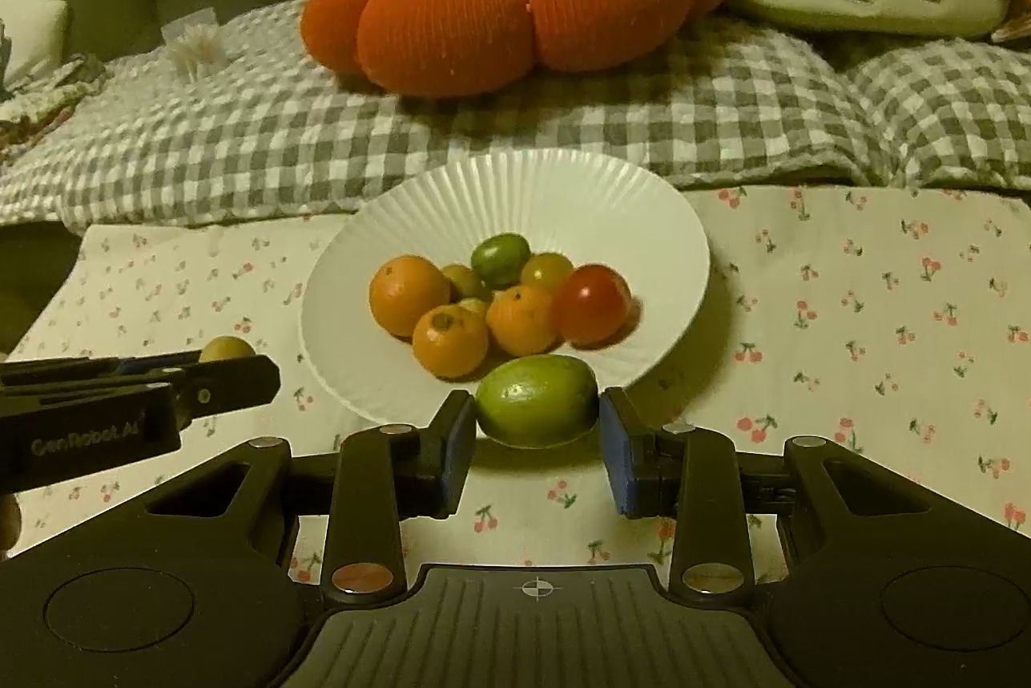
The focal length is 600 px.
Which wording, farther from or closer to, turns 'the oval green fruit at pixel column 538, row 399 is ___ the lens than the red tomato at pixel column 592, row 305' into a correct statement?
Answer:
Closer to
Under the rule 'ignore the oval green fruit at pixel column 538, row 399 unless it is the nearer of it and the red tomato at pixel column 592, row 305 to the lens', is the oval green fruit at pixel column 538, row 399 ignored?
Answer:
No
